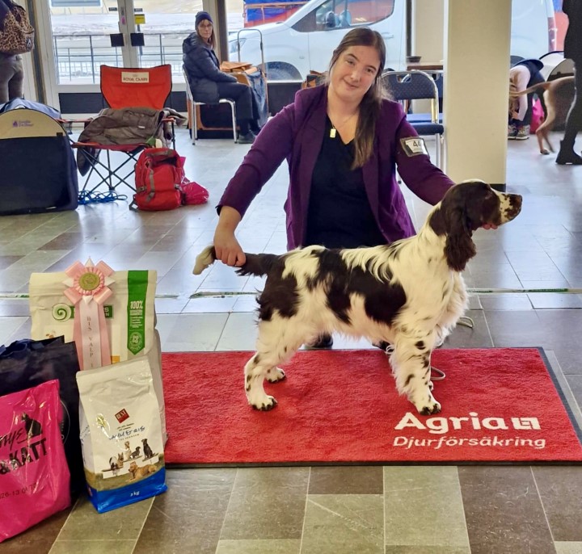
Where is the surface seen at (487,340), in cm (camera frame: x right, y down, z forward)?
(77, 25, 294)

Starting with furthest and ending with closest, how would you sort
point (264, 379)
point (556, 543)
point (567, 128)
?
point (567, 128), point (264, 379), point (556, 543)

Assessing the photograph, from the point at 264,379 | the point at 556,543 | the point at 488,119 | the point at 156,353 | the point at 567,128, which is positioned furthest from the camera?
the point at 567,128

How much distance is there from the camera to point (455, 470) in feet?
6.71

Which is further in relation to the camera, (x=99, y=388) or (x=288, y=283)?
(x=288, y=283)

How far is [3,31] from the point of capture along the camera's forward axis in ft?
20.2

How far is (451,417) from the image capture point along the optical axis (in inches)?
91.0

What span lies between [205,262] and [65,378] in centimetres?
62

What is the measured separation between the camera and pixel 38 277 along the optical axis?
198 cm

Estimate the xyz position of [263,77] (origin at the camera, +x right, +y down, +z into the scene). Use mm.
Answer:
(-340, -2500, 9422)

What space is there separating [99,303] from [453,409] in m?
1.14

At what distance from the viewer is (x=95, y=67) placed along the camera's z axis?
10.9 meters

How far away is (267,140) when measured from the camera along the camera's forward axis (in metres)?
2.68

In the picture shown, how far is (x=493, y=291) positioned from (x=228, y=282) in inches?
51.2

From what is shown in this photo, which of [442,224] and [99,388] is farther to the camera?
[442,224]

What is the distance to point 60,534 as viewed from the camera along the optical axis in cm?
185

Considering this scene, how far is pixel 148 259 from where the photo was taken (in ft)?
14.1

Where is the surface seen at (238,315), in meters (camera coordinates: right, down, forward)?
(-0.23, 0.17, 3.33)

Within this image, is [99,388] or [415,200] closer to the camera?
[99,388]

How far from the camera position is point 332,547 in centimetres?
175

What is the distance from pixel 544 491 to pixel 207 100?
7320 mm

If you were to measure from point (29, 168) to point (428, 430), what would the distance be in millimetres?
4070

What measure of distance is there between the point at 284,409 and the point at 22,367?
870 millimetres
